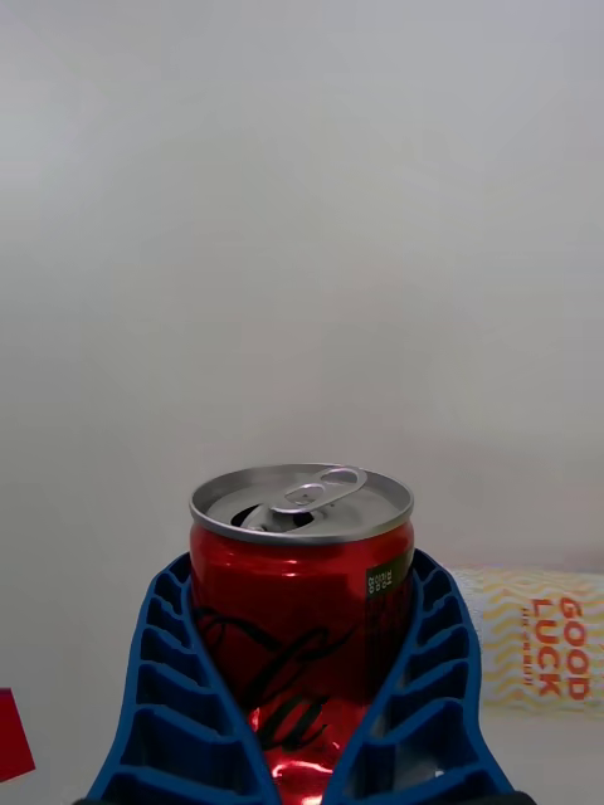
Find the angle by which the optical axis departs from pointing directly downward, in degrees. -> 9
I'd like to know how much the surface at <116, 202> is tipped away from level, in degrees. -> 0
